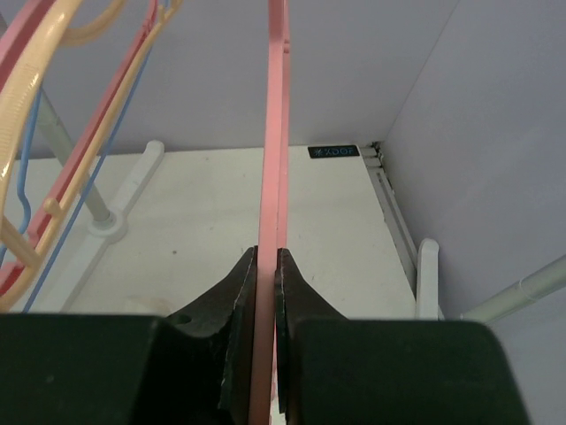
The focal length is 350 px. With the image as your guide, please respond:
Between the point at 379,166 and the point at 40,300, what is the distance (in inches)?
26.36

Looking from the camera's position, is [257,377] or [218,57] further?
[218,57]

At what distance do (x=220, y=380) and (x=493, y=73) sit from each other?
1.860ft

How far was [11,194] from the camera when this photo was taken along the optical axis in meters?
0.593

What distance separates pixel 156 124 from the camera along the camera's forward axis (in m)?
0.631

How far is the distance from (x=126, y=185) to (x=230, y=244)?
0.702ft

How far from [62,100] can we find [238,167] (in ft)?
1.032

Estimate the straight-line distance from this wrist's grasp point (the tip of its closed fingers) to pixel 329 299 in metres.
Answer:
0.442

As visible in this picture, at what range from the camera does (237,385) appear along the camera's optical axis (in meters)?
0.071

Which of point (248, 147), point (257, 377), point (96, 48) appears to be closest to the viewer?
point (257, 377)

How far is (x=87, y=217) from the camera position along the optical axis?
1.932 ft

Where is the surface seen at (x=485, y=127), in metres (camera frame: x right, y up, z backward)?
(0.294, 0.132, -0.498)

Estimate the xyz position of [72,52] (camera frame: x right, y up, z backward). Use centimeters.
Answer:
(-31.0, 24.2, -50.2)

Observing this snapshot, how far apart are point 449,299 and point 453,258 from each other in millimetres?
77

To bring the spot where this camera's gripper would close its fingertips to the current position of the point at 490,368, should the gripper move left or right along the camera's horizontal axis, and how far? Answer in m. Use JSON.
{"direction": "right", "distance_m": 0.026}

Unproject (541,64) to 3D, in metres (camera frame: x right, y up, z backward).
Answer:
(0.310, 0.184, -0.411)

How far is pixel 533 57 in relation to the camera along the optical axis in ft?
1.379

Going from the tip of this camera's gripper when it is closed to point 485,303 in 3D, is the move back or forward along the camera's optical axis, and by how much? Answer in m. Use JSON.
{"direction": "forward", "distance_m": 0.245}

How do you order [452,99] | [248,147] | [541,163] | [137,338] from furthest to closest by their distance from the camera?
[248,147] → [452,99] → [541,163] → [137,338]

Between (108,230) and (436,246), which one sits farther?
(436,246)

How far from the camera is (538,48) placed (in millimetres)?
413

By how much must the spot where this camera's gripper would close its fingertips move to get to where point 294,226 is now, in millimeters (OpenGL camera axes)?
(27, 1, -482)

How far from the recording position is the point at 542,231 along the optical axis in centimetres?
42.8

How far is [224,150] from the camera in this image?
0.701m

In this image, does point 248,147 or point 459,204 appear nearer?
point 459,204

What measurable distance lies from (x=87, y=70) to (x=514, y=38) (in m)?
0.607

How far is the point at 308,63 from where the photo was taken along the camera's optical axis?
576mm
